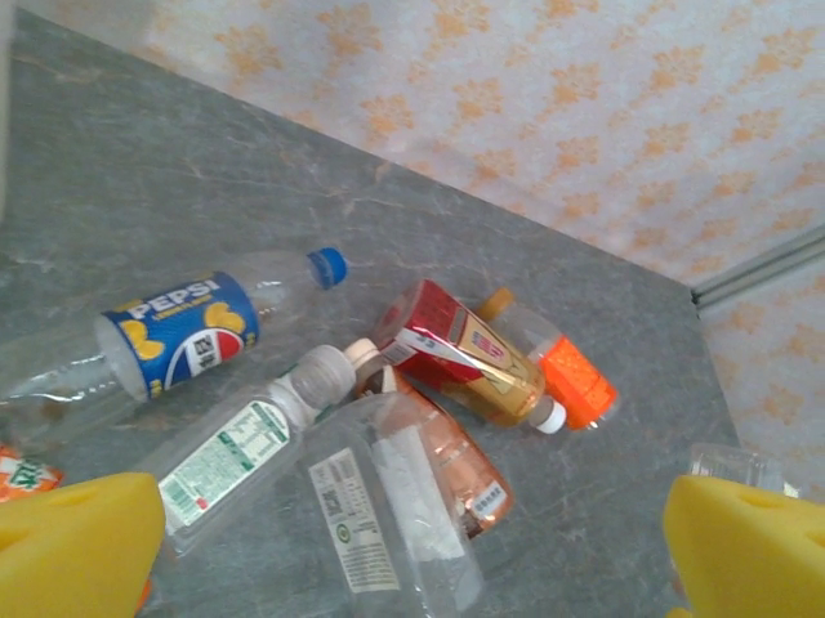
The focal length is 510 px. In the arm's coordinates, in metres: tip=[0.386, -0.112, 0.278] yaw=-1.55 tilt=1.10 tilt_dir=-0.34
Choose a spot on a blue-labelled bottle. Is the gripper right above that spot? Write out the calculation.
Blue-labelled bottle: at (75, 376)
Spot straight below the gripper: (156, 573)
Offset right in the picture: about -0.067 m
Offset up in the picture: about 0.085 m
Picture right, in the arm's axes = (cos(yaw), sin(yaw)) = (cos(-1.55), sin(-1.55)) = (0.021, -1.000)
Picture up, in the arm's axes = (-sin(yaw), cos(yaw)) = (1.000, 0.021)
Move = offset right * picture right + offset up * picture up = -0.067 * (0.021, -1.000) + 0.085 * (1.000, 0.021) = (0.084, 0.069) m
Target = tip + move = (0.386, -0.112) + (0.084, 0.069) = (0.470, -0.043) m
Length of the move = sqrt(0.084^2 + 0.069^2) = 0.109 m
Lined up (within 0.02 m)? 0.109 >= 0.02, so no
